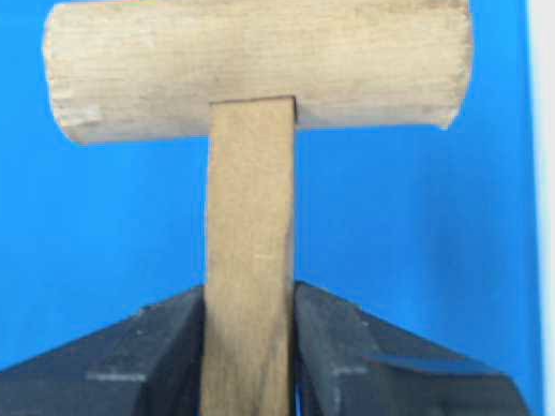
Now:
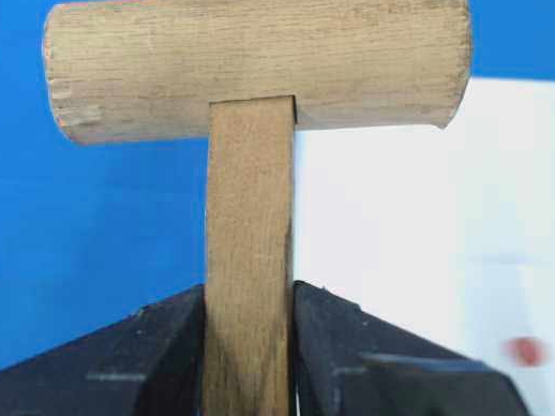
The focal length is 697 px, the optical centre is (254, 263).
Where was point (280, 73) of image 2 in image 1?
moved
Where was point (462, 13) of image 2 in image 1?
moved
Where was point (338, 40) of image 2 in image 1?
moved
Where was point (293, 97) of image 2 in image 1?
moved
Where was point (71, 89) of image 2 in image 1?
moved
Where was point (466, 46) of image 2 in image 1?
moved
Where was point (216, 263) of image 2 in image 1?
moved
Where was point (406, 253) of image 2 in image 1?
out of view
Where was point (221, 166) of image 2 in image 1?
moved
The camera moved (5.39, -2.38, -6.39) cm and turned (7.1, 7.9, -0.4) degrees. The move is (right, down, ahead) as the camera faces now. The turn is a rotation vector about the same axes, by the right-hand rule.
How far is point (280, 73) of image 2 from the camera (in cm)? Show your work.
In image 1: it moved, so can't triangulate
Depth ~ 15.3 cm
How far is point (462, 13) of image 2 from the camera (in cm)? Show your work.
In image 1: it moved, so can't triangulate
Depth ~ 14.9 cm
